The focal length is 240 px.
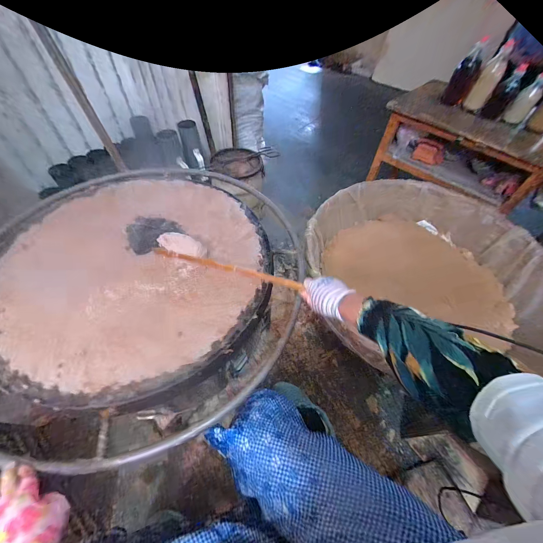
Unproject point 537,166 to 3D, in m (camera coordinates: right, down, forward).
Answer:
(0.819, -0.325, 0.752)

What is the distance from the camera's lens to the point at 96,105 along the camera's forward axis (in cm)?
132.6

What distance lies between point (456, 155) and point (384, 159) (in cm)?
28.0

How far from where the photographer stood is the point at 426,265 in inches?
39.34

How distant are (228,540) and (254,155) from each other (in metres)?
1.28

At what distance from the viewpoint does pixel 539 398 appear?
23.0 centimetres

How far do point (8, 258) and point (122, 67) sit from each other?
4.323 feet

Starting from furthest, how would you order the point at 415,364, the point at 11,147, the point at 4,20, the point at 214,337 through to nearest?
the point at 11,147
the point at 4,20
the point at 214,337
the point at 415,364

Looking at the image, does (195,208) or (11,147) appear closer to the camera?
(195,208)

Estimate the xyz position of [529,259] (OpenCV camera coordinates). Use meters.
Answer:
(0.826, -0.040, 0.781)

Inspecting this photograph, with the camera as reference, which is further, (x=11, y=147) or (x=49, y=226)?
(x=11, y=147)

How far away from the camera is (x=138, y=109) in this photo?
144.3cm

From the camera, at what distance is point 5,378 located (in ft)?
1.40

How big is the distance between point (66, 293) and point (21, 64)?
1.25 meters

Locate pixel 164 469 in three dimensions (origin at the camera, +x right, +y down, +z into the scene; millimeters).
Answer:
(-347, 644, 794)

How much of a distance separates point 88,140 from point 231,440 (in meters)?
1.68

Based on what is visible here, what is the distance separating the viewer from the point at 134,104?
143.2 centimetres

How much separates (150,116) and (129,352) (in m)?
1.51

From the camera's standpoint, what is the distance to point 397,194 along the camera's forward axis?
3.248 feet

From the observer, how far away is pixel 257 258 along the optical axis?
61.2 cm

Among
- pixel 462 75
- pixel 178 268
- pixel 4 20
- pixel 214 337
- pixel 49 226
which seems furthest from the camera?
pixel 4 20

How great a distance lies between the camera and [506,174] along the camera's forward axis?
34.75 inches
